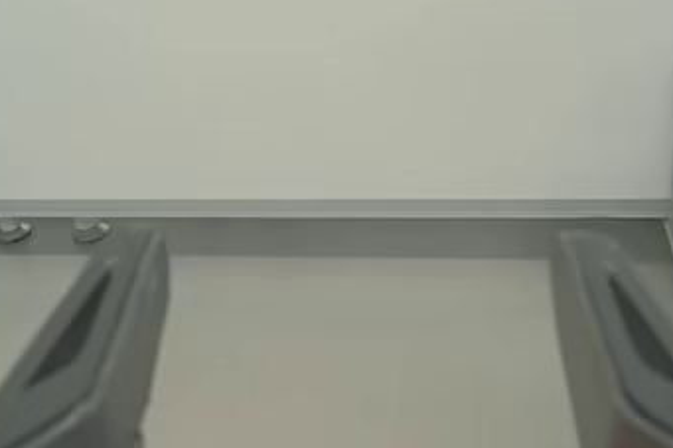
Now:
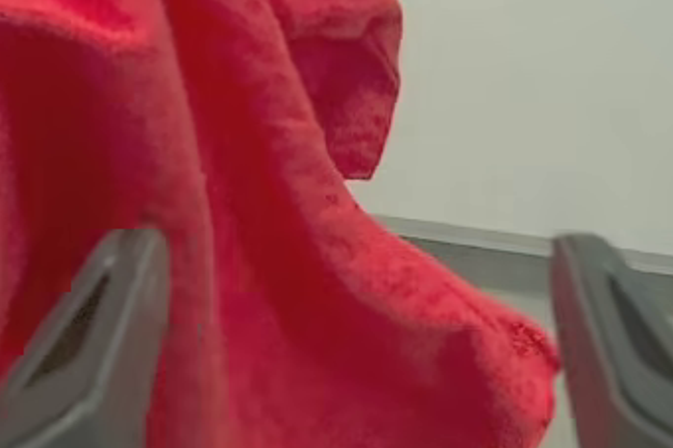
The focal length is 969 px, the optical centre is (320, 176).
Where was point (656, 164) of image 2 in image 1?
[439, 111]
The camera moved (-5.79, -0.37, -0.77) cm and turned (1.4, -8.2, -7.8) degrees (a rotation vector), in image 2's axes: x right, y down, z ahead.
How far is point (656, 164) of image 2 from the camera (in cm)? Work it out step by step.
Same point in image 1: (439, 111)
Lens distortion: small
Corrected for the turn = (439, 111) rotated by (-1.4, 8.2, 7.8) degrees = (589, 160)
Parallax in x = 589 - 656 = -67 px
Pixels from centre = 589 - 320 = 269 px
Depth = (focal length * move right - pixels from centre * move ahead) / parallax = (969 * (-5.79) - 269 * (-0.77)) / (-67) = (-5610.51 - (-207.13)) / (-67) = -5403.38 / (-67) = 80.6 cm
